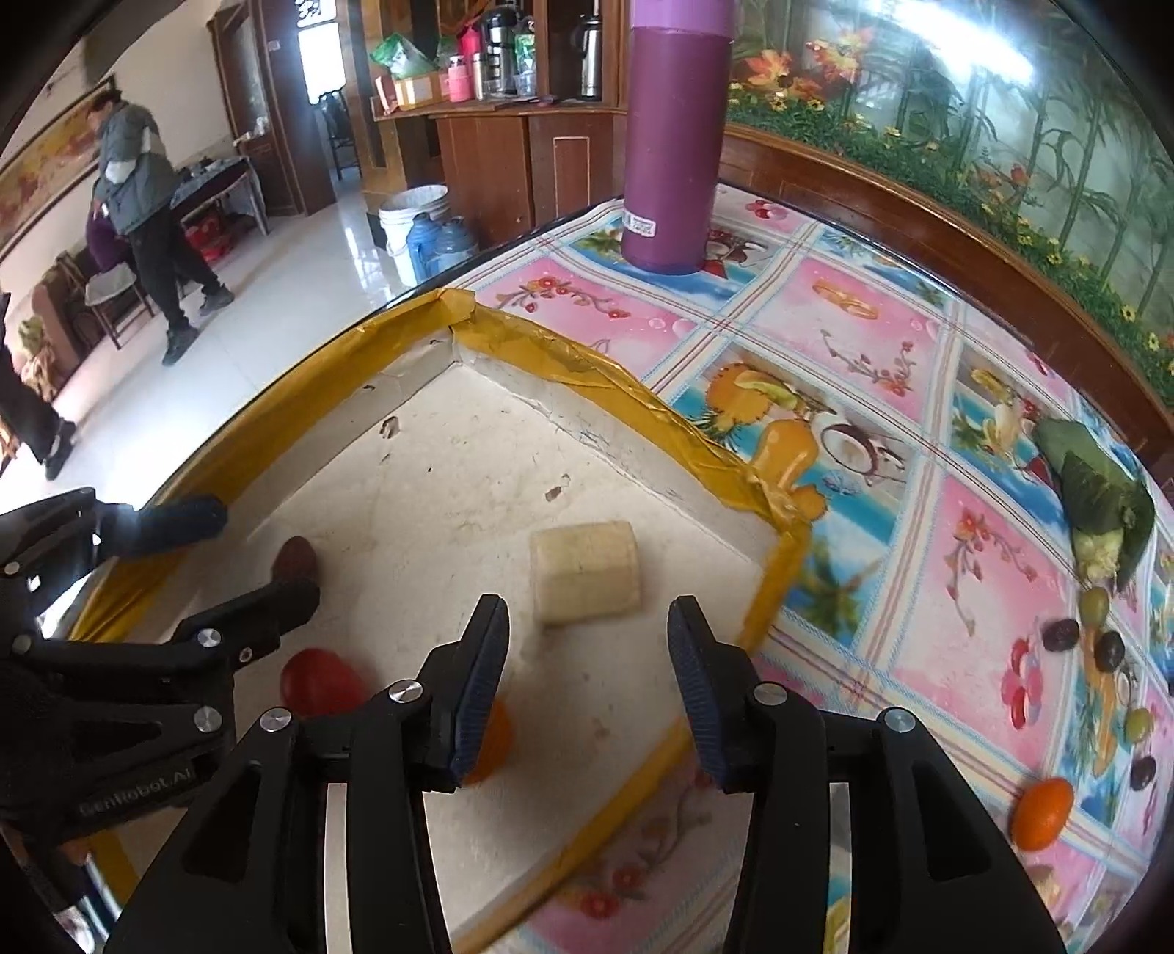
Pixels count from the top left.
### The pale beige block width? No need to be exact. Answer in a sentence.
It's about 0.03 metres across.

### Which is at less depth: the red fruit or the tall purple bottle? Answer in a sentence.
I'd say the red fruit.

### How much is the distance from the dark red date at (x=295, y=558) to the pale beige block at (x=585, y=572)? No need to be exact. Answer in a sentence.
My estimate is 0.11 metres.

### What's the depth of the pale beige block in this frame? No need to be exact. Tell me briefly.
Roughly 0.13 metres from the viewpoint.

